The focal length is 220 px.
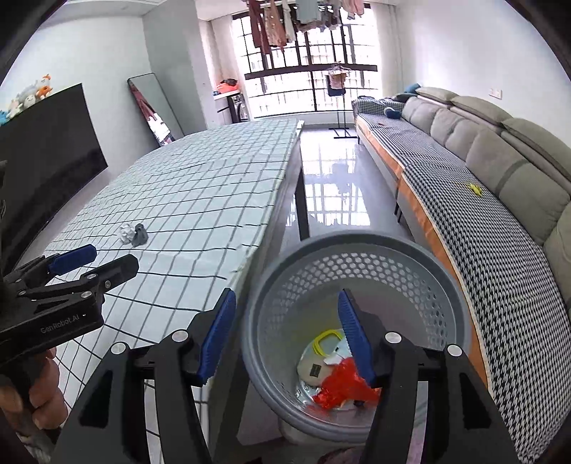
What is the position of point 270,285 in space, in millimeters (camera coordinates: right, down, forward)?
(-20, 52, 265)

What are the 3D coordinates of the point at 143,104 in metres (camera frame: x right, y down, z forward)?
(-1.447, -1.401, 1.514)

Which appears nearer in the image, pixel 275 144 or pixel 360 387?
pixel 360 387

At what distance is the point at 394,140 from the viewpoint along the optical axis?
1.35m

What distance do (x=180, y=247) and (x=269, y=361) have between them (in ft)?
0.66

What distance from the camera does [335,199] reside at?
1.70 metres

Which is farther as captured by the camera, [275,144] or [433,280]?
[275,144]

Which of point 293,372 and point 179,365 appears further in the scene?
point 293,372

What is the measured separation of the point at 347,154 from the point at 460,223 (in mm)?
2004

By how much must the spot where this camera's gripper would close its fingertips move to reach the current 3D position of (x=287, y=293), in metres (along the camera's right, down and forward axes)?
(-0.001, 0.035, 0.178)

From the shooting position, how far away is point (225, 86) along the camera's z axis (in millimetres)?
2628

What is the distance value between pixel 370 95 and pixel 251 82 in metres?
2.11

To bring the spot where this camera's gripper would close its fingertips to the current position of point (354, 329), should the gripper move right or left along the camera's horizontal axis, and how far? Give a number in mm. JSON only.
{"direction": "right", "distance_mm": 30}

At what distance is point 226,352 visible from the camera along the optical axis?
0.19 meters

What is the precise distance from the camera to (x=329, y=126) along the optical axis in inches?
130.08

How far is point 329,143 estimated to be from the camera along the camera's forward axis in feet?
8.92

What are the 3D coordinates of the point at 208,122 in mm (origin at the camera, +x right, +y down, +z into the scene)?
(-885, -1355, 2082)

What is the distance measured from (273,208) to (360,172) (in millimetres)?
1935

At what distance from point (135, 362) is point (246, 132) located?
2.754 ft

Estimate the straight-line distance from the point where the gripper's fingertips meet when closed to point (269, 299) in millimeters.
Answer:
145

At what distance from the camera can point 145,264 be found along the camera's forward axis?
0.910 feet

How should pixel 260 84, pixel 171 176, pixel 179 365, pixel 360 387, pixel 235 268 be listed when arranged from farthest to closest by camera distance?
pixel 260 84
pixel 171 176
pixel 360 387
pixel 235 268
pixel 179 365

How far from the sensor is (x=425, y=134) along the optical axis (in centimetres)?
153.7

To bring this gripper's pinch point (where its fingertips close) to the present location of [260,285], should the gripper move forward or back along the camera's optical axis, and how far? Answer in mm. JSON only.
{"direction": "forward", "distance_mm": 124}

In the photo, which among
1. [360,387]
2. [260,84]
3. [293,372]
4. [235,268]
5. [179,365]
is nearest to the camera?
[179,365]

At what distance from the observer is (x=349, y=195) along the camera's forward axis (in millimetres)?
1720

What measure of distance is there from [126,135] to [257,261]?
7.038 feet
